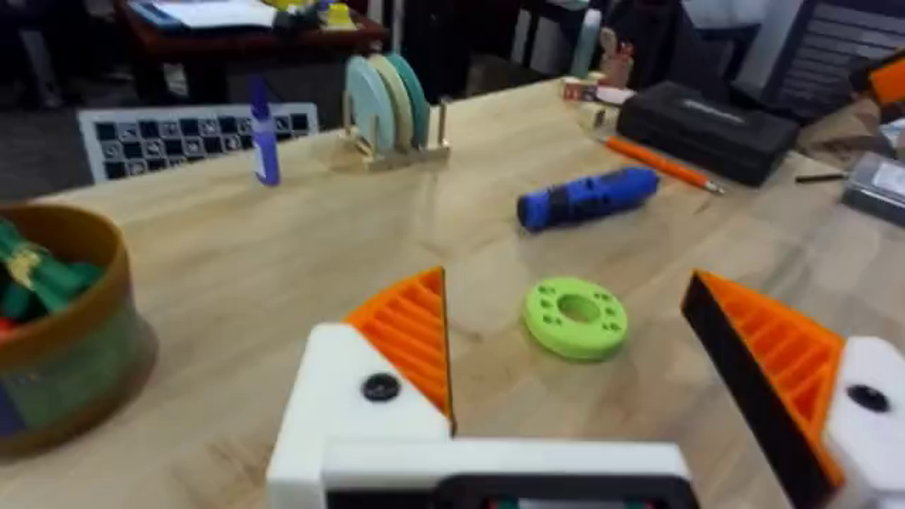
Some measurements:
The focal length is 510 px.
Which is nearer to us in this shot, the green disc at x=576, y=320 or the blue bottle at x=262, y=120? green disc
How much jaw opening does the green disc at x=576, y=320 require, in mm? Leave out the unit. 86
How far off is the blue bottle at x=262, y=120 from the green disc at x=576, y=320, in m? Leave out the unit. 0.385
